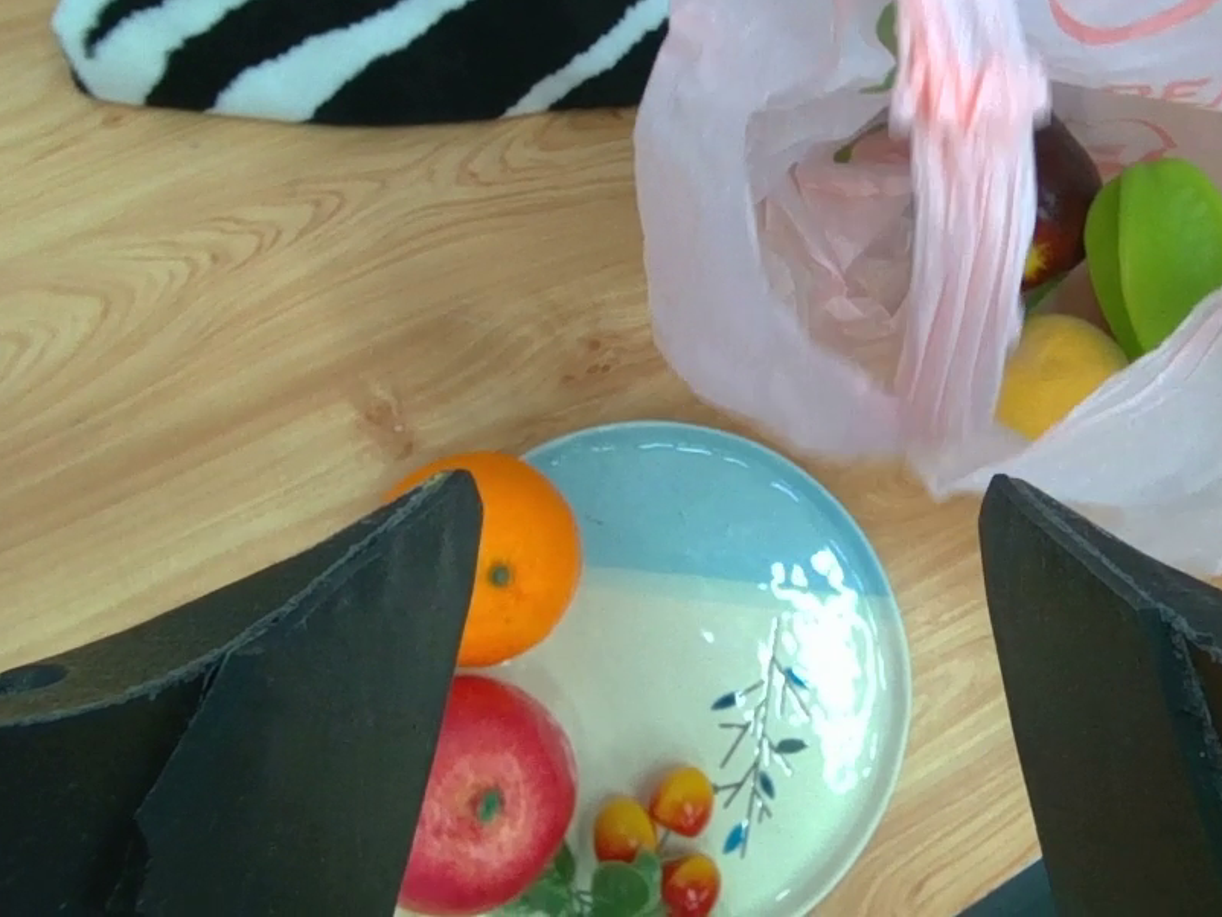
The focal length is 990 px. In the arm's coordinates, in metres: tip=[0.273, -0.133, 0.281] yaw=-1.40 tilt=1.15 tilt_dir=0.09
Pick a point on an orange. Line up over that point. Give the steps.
Orange: pixel (527, 546)
Going straight down, the gripper lands at: (621, 596)
Error right in the image ≈ -0.036 m
Error up in the image ≈ 0.012 m
Image right, in the arm's axes = (cos(yaw), sin(yaw)) = (cos(-1.40), sin(-1.40)) = (0.170, -0.985)
Image up, in the arm's axes = (-sin(yaw), cos(yaw)) = (0.985, 0.170)
Move = error right × image right + error up × image up = -0.036 × (0.170, -0.985) + 0.012 × (0.985, 0.170) = (0.006, 0.037) m
New position = tip + move = (0.273, -0.133) + (0.006, 0.037) = (0.279, -0.096) m
Length of the move = √(0.006² + 0.037²) = 0.037 m
Lined up before moving (within 0.02 m)? 0.037 ≥ 0.02, so no
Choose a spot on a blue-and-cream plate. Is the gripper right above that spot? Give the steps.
Blue-and-cream plate: pixel (724, 655)
Going straight down, the gripper lands at: (621, 596)
Error right in the image ≈ 0.043 m
Error up in the image ≈ -0.023 m
Image right, in the arm's axes = (cos(yaw), sin(yaw)) = (cos(-1.40), sin(-1.40)) = (0.170, -0.985)
Image up, in the arm's axes = (-sin(yaw), cos(yaw)) = (0.985, 0.170)
Move = error right × image right + error up × image up = 0.043 × (0.170, -0.985) + (-0.023) × (0.985, 0.170) = (-0.015, -0.046) m
New position = tip + move = (0.273, -0.133) + (-0.015, -0.046) = (0.258, -0.179) m
Length of the move = √((-0.015)² + (-0.046)²) = 0.048 m
Lined up (within 0.02 m)? 0.048 ≥ 0.02, so no
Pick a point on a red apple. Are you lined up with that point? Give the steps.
Red apple: pixel (500, 797)
Going straight down, the gripper lands at: (621, 596)
Error right in the image ≈ -0.040 m
Error up in the image ≈ -0.066 m
Image right, in the arm's axes = (cos(yaw), sin(yaw)) = (cos(-1.40), sin(-1.40)) = (0.170, -0.985)
Image up, in the arm's axes = (-sin(yaw), cos(yaw)) = (0.985, 0.170)
Move = error right × image right + error up × image up = -0.040 × (0.170, -0.985) + (-0.066) × (0.985, 0.170) = (-0.072, 0.028) m
New position = tip + move = (0.273, -0.133) + (-0.072, 0.028) = (0.201, -0.105) m
Length of the move = √((-0.072)² + 0.028²) = 0.077 m
Lined up (within 0.02 m)? 0.077 ≥ 0.02, so no
